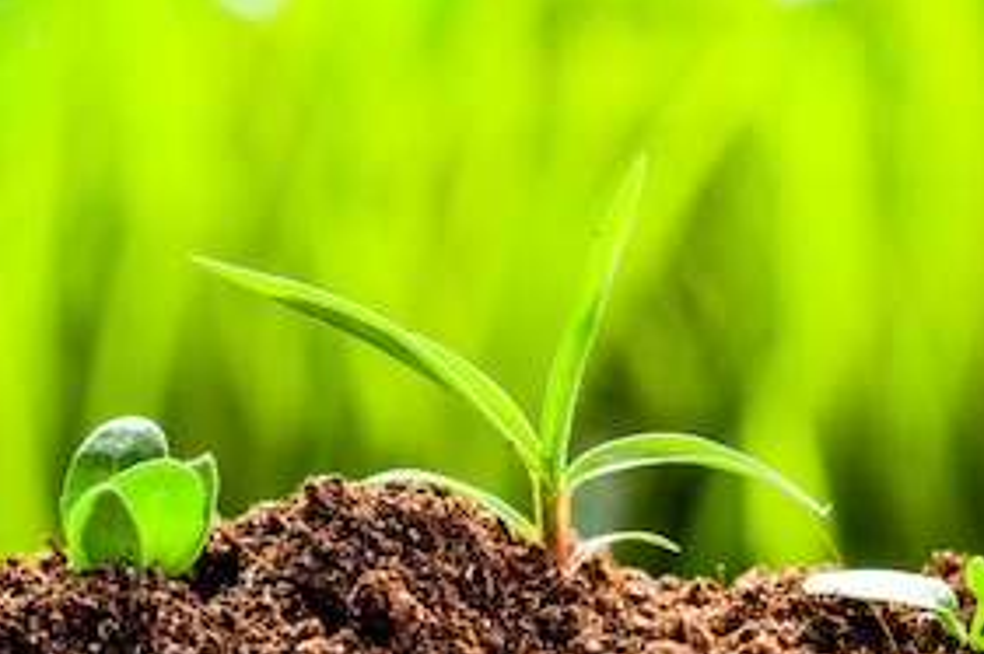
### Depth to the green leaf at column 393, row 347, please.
32.1 centimeters

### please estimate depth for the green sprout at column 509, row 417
32.6 centimeters

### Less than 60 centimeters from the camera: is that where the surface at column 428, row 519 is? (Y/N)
Y

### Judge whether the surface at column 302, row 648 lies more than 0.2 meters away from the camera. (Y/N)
Y

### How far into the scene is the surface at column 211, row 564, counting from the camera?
32.9 centimeters

